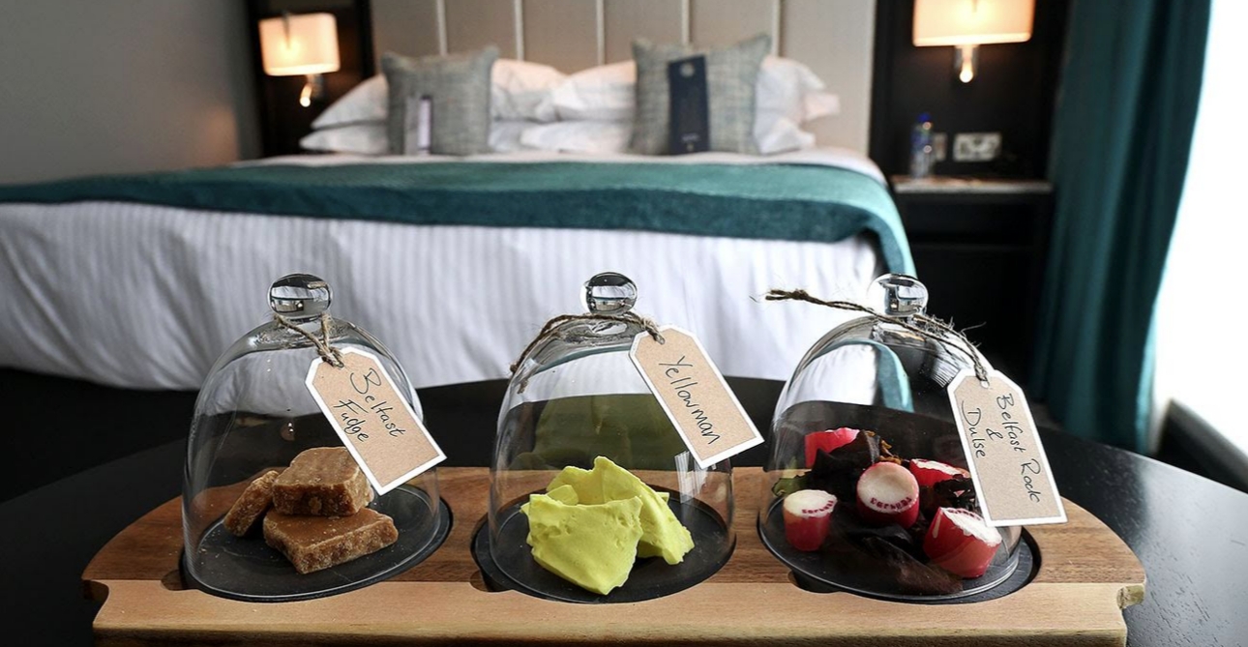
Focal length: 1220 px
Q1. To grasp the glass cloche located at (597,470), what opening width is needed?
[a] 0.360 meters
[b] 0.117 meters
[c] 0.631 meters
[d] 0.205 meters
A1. b

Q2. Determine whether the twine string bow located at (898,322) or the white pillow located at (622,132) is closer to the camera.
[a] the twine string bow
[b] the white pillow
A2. a

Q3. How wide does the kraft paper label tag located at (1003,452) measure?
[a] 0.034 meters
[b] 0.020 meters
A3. a

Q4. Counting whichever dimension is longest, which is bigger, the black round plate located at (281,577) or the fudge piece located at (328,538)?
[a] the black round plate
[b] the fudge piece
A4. a

